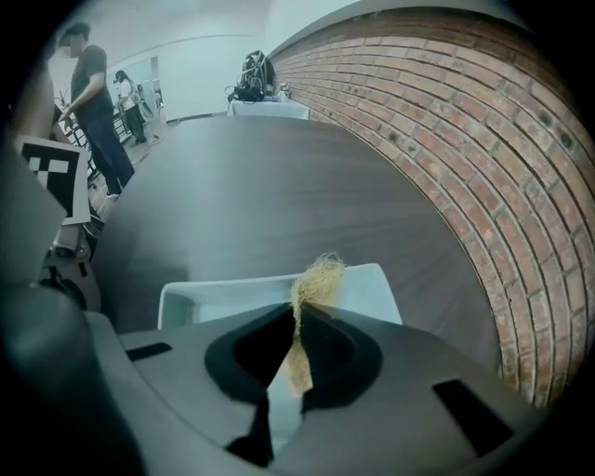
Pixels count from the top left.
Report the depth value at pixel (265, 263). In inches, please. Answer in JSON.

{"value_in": 5.9}

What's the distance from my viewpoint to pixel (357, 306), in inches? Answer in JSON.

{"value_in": 5.4}

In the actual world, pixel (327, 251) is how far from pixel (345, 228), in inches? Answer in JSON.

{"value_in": 2.1}

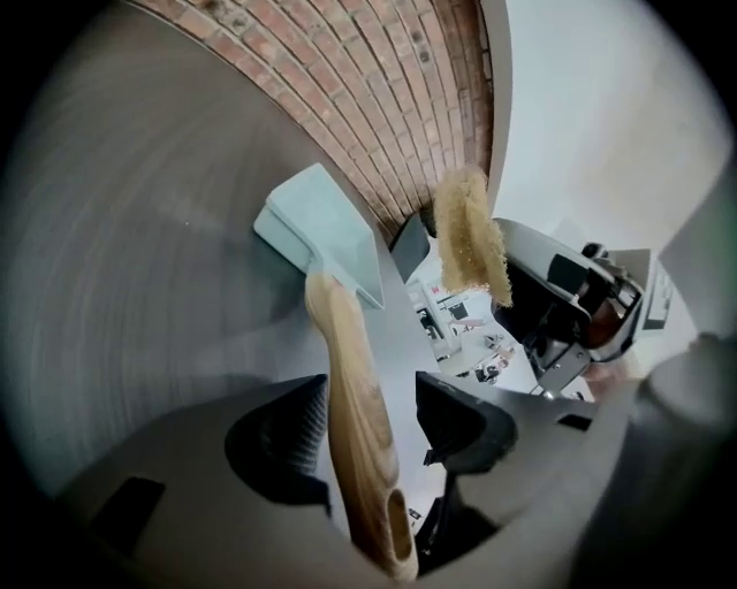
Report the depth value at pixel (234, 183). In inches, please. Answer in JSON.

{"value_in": 4.4}

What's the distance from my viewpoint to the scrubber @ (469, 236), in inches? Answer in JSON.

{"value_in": 4.2}

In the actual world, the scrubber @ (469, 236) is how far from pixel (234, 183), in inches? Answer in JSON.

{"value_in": 7.6}

